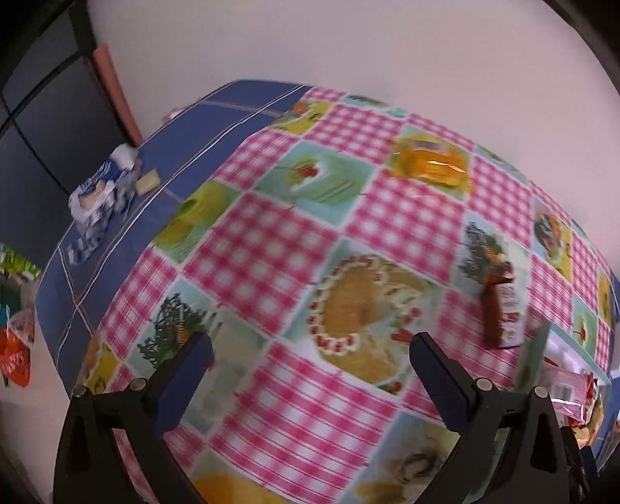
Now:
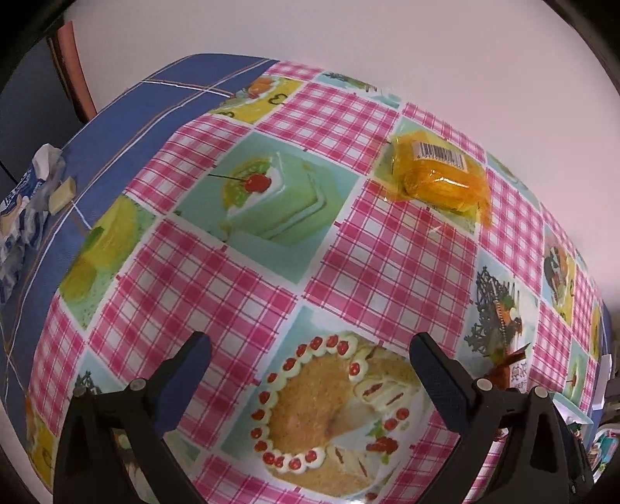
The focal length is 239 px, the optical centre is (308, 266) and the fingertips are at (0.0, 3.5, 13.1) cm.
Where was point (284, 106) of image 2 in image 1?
[321, 122]
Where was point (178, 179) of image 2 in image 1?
[253, 170]
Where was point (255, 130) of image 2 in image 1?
[303, 139]
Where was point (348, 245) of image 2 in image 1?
[370, 206]
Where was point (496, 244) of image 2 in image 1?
[483, 208]
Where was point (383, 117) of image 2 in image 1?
[392, 125]
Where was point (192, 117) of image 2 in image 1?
[254, 130]
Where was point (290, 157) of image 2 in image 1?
[329, 156]
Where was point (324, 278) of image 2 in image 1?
[355, 224]
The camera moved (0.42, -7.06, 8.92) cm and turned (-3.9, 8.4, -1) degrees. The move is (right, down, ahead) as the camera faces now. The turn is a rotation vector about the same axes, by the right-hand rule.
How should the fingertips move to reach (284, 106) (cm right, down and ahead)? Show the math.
Same point in image 1: (321, 122)
Lens distortion: too large to triangulate
Depth ≈ 23.1 cm
Right of the camera ≈ -2.8 cm
Down from the camera ≈ -18.6 cm
From the fingertips = (right, down, depth) - fingertips = (-2.8, -18.6, 23.1) - (0.0, 3.5, 13.1) = (-2.8, -22.1, 10.0) cm
Between the fingers? no
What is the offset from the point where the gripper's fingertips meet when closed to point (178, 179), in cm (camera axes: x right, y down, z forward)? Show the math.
Same point in image 1: (253, 170)
Lens distortion: too large to triangulate
Depth ≈ 17.8 cm
Right of the camera ≈ -11.6 cm
Down from the camera ≈ -7.7 cm
From the fingertips = (right, down, depth) - fingertips = (-11.6, -7.7, 17.8) - (0.0, 3.5, 13.1) = (-11.6, -11.2, 4.7) cm
Between the fingers? no
